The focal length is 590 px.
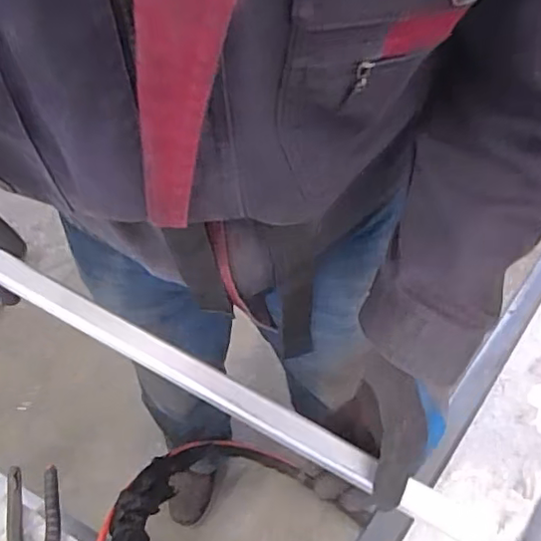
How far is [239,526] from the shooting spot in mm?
1225

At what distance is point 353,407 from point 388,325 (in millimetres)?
100

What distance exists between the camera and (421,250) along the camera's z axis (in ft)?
1.46

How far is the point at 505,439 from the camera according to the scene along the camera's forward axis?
2.080 feet

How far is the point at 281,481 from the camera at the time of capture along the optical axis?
4.180 ft

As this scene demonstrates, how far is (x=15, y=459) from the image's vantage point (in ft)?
4.25

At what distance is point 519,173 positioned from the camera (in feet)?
1.36

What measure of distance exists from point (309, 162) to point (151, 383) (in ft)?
1.94

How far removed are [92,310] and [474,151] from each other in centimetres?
31.8

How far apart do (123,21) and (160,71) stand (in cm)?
2.3

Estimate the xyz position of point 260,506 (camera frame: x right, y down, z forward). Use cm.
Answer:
(-2.2, 53.3, 124.8)

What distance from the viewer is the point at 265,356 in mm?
931

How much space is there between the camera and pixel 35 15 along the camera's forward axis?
0.22 meters

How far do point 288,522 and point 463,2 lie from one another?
1.16 metres

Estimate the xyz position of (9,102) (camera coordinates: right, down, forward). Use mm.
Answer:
(-115, -70, 270)

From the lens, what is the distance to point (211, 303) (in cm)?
51.0

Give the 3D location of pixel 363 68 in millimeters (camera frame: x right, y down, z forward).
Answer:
(39, -84, 288)

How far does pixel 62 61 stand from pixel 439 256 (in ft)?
0.95
